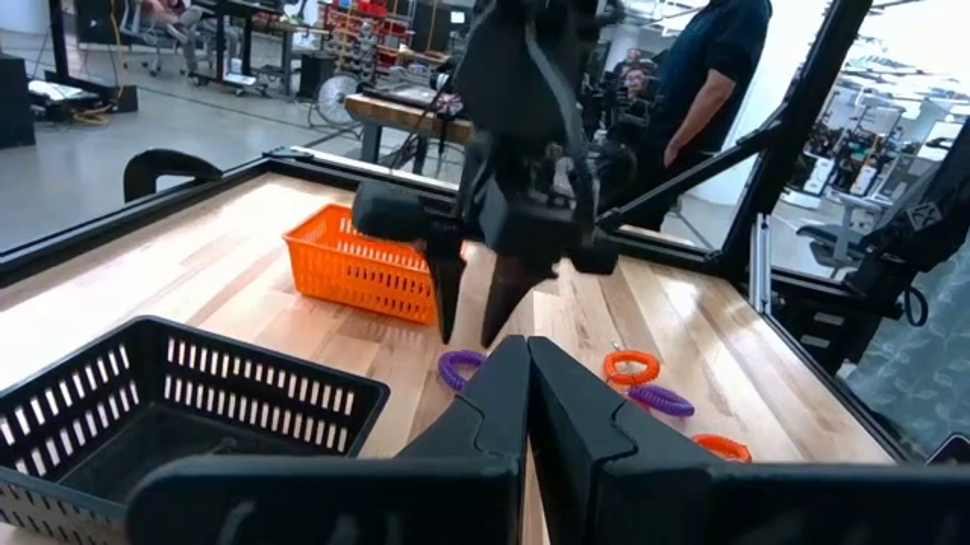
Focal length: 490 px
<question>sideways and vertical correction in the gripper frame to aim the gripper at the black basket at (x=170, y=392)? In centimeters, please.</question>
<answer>Left by 20.2 cm, then down by 11.0 cm.</answer>
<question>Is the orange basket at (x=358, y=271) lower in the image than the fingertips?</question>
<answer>No.</answer>
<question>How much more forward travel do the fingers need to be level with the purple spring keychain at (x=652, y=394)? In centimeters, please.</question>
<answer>25.0 cm.</answer>
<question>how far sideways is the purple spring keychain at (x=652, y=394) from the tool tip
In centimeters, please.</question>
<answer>Right by 12.4 cm.</answer>
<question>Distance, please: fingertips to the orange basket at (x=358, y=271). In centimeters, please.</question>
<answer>34.0 cm.</answer>
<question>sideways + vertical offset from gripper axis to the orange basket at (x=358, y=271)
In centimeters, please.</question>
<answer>Left by 12.4 cm, then down by 8.5 cm.</answer>
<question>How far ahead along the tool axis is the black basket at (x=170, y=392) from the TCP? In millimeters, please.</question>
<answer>154 mm.</answer>
